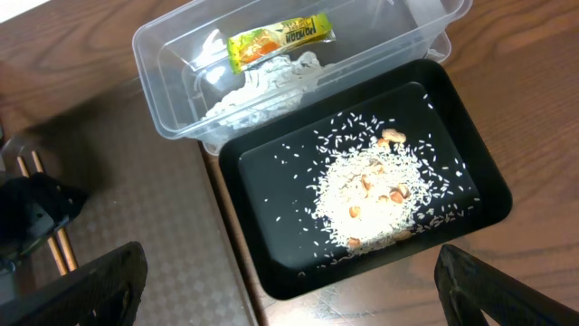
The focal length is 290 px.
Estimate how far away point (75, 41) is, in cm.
44.9
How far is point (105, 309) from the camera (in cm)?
8.5
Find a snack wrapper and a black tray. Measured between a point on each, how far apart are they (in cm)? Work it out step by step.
Snack wrapper: pixel (260, 43), depth ≈ 36.3 cm
Black tray: pixel (409, 95), depth ≈ 35.5 cm
Difference in the image plane ≈ 19.3 cm
Depth difference = 36.3 − 35.5 = 0.8 cm
Straight-line distance = √(difference in the image plane² + depth difference²) = √(19.3² + 0.8²) = 19.3 cm
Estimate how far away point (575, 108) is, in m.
0.326
